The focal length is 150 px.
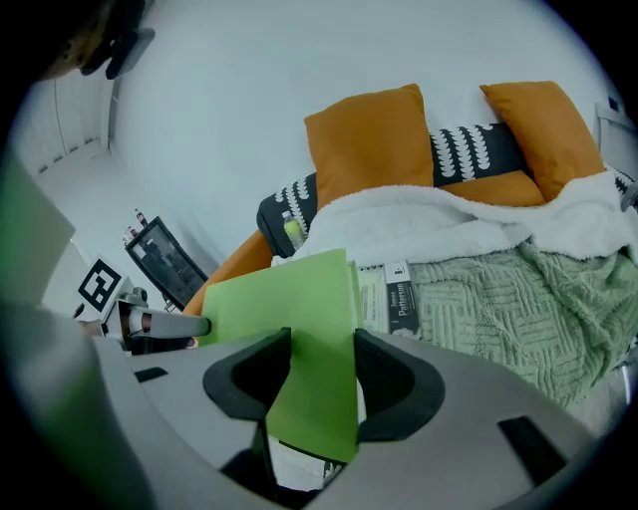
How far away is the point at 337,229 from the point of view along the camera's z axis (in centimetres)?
37.8

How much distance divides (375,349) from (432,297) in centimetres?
25.0

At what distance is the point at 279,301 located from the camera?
12.8 cm

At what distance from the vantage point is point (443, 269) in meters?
0.26

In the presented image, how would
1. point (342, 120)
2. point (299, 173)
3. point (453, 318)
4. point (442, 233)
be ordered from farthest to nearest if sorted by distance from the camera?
point (299, 173), point (342, 120), point (442, 233), point (453, 318)

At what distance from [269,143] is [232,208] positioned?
1.647 feet

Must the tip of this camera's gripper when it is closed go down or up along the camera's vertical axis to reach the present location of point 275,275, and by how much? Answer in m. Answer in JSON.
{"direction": "up", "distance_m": 0.037}

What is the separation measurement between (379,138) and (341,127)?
0.348ft

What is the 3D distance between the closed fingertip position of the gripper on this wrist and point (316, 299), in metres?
0.02

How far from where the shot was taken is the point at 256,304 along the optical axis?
0.14m

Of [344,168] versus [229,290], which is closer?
[229,290]

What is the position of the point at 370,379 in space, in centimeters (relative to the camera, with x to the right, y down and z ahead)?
(3.0, 7.7, 7.8)

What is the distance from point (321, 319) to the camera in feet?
0.36

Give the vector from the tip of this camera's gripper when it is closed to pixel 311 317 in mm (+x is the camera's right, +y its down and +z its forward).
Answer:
(-2, -7, 7)

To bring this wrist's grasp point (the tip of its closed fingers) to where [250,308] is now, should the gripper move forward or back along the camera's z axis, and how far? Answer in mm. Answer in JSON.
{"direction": "forward", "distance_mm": 35}

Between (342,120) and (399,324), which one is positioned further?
(342,120)

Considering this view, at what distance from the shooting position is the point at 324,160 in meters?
0.38

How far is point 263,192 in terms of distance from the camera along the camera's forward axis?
0.72 m

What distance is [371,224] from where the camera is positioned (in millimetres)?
329

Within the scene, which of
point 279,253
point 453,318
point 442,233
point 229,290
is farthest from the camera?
point 279,253

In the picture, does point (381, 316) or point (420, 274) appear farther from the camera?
point (420, 274)

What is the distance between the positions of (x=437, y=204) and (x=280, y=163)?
635 mm

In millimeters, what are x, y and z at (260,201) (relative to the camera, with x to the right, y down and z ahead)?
(-341, -312, 764)

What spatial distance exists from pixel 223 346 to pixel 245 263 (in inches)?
24.60

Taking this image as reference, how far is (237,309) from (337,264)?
0.395ft

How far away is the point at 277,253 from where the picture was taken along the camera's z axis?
77.4cm

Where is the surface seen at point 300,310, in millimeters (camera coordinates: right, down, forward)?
(-18, 42, 118)
